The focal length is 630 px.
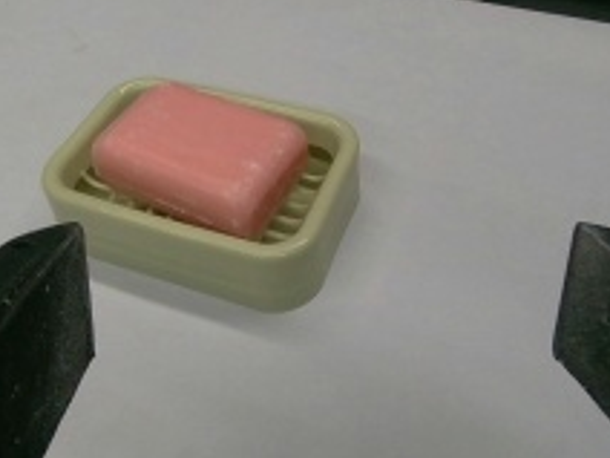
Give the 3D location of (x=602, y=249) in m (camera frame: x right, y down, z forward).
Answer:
(0.042, 0.003, 0.091)

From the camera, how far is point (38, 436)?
7.8 cm

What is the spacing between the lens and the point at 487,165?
0.973 feet

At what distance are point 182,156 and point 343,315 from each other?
0.289 feet

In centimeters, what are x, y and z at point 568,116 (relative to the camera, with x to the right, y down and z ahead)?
(13.0, -5.6, 31.8)

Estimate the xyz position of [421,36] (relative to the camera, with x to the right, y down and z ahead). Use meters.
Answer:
(0.067, -0.111, 0.366)

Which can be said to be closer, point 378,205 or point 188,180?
point 188,180

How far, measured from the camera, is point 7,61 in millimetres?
362

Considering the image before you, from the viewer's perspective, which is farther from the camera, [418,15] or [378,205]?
[418,15]

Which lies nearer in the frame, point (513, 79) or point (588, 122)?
point (588, 122)

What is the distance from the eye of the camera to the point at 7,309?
0.071 metres

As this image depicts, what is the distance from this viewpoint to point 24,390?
7.4 centimetres

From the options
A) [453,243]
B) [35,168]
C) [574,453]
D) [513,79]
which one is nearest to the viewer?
[574,453]

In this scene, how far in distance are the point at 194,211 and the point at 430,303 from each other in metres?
0.099

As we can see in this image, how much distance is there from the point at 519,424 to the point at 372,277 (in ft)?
0.253

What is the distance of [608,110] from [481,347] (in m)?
0.158

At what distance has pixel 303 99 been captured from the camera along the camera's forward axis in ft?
1.091

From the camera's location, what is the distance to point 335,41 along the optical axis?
365mm

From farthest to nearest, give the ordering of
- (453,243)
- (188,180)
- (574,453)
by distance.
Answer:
1. (453,243)
2. (188,180)
3. (574,453)

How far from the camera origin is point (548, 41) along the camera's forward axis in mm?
358

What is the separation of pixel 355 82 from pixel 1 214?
0.192m

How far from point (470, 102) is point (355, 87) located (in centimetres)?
6.0

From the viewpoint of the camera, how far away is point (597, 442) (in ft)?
0.699
